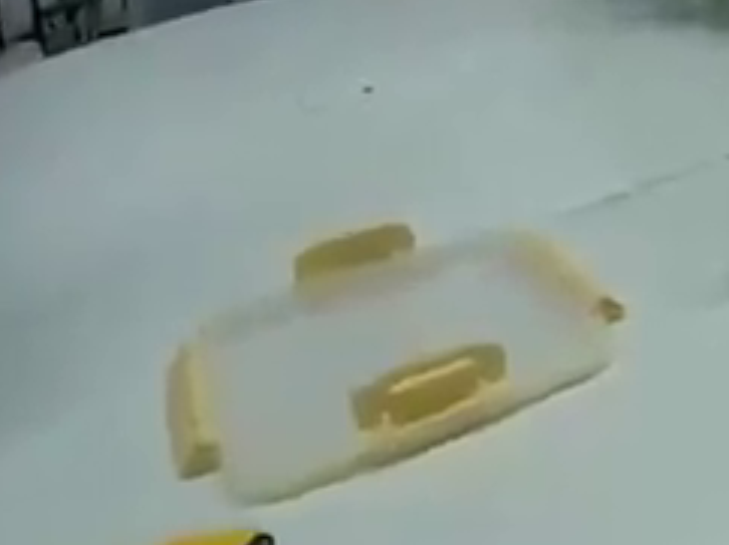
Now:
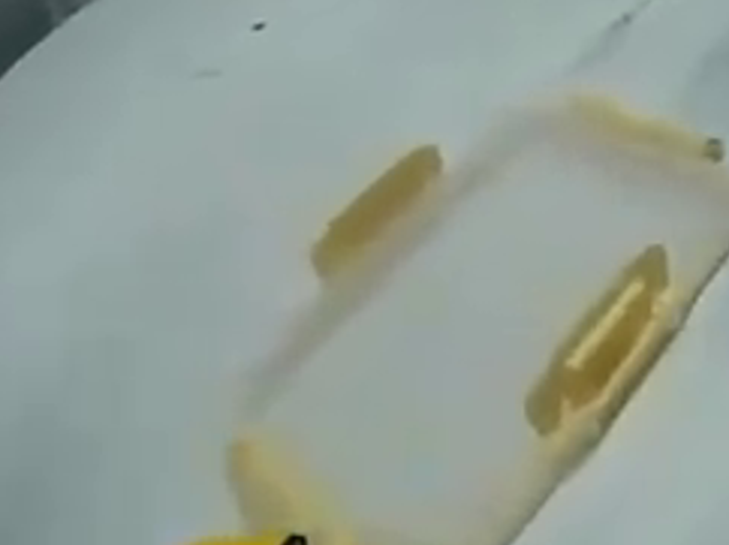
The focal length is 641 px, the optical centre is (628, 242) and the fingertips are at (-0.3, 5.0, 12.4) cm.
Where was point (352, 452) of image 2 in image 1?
[251, 392]
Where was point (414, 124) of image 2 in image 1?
[421, 207]
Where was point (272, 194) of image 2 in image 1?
[302, 213]
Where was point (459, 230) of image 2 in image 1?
[404, 291]
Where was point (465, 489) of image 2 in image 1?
[303, 445]
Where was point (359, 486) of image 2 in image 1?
[240, 415]
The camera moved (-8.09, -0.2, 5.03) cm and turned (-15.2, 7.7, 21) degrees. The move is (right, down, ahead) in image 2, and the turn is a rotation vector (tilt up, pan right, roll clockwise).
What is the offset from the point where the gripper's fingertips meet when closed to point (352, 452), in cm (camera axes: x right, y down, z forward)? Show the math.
Match in image 1: (251, 392)
Lens distortion: too large to triangulate
Estimated depth ≈ 17.5 cm
Right of the camera ≈ -8.4 cm
Down from the camera ≈ 6.4 cm
Offset = (right, down, depth) - fingertips = (-8.4, 6.4, 17.5) - (-0.3, 5.0, 12.4) = (-8.1, 1.4, 5.1) cm
If I closed now, would that point be between the fingertips? no
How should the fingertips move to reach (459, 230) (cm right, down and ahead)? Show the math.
Match in image 1: (404, 291)
Lens distortion: small
Without the rotation = (404, 291) rotated by (15.2, -7.7, -21) degrees = (307, 220)
Shift in x = 307 - 459 = -152 px
Pixels from centre = 307 - 628 = -321 px
Depth = (focal length · move right - pixels from centre · move ahead) / shift = (641 · (-8.09) - (-321) · 5.03) / (-152) = (-5185.69 - (-1614.63)) / (-152) = -3571.06 / (-152) = 23.5 cm
Right of the camera ≈ -6.4 cm
Down from the camera ≈ -0.5 cm
Offset = (right, down, depth) - fingertips = (-6.4, -0.5, 23.5) - (-0.3, 5.0, 12.4) = (-6.1, -5.5, 11.1) cm
If I closed now, would that point be between the fingertips? no
